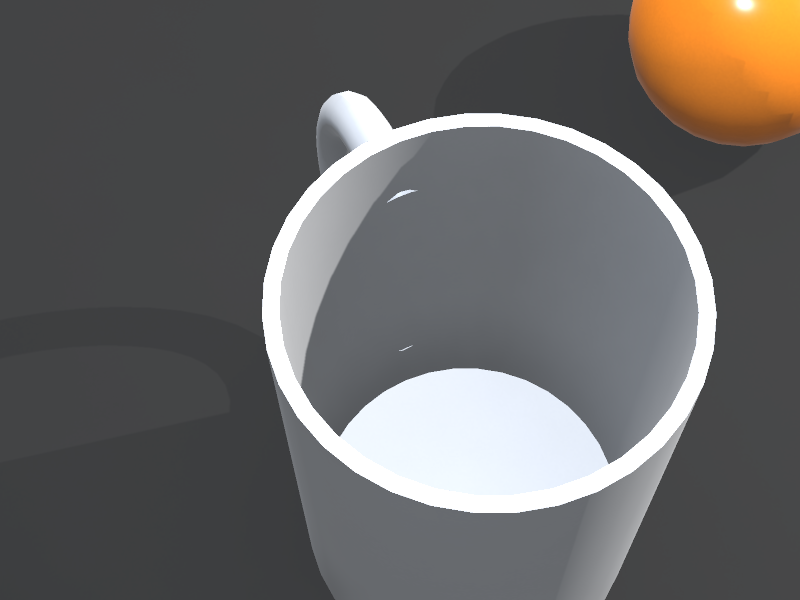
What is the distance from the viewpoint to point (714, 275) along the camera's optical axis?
0.353 m

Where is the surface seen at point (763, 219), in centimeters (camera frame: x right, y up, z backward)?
(9.9, 2.2, -36.1)

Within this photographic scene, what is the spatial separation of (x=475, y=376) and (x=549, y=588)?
0.089 m

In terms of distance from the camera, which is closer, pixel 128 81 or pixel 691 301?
pixel 691 301

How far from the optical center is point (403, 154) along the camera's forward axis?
0.247 m

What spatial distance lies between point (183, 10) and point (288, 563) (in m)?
0.175

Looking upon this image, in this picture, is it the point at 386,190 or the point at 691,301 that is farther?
the point at 386,190

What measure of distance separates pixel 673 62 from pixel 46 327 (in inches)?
6.97

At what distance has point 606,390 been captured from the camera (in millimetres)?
303

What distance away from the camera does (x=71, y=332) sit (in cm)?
34.7

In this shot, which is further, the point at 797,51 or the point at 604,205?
the point at 797,51

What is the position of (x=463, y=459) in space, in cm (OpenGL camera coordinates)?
(1.6, -3.9, -32.4)

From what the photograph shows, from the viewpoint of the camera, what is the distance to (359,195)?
0.250 meters

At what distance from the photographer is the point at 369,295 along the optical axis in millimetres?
285

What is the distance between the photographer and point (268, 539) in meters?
0.319

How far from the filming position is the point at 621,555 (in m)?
0.275

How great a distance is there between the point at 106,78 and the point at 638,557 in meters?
0.203

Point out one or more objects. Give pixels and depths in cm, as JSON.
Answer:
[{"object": "mug", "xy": [480, 354], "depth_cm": 32.9}]
